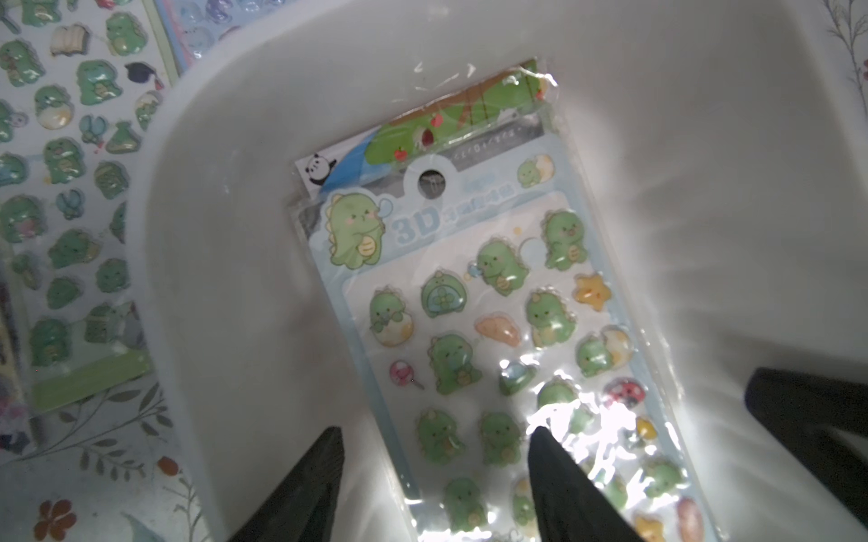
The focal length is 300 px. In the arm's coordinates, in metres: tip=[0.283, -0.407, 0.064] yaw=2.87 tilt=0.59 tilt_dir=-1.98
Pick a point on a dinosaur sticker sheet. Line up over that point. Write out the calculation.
Dinosaur sticker sheet: pixel (459, 249)
Going straight down, the gripper lands at: (433, 441)
Gap right in the picture: about 0.008 m
Gap up in the picture: about 0.057 m
Picture right, in the arm's axes = (cos(yaw), sin(yaw)) = (cos(2.87), sin(2.87)) = (-0.963, 0.268)
Picture up, in the arm's axes = (-sin(yaw), cos(yaw)) = (-0.268, -0.963)
Move = gap right * picture right + gap up * picture up = 0.008 * (-0.963, 0.268) + 0.057 * (-0.268, -0.963) = (-0.023, -0.053) m
Goal = tip + move = (0.283, -0.407) + (-0.023, -0.053) = (0.260, -0.460) m
Distance to move = sqrt((-0.023)^2 + (-0.053)^2) = 0.058 m
Lined up to begin with (within 0.02 m)? 0.058 >= 0.02, so no
